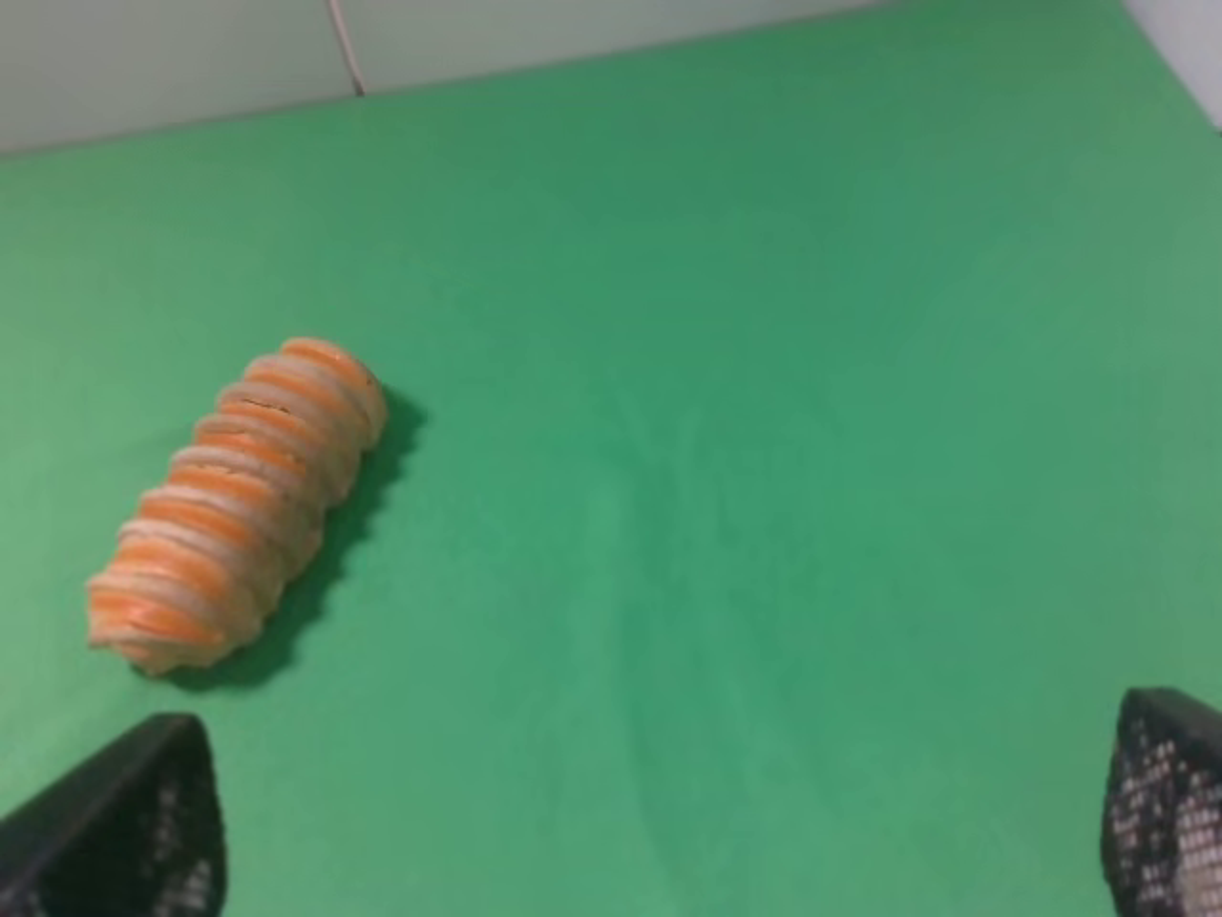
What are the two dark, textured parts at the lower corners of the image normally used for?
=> They are normally used for gripping and holding objects.
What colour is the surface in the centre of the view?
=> Green.
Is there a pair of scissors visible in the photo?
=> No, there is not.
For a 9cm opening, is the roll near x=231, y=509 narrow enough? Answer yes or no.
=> Yes
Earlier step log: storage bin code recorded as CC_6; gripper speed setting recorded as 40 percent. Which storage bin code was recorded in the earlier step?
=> CC_6
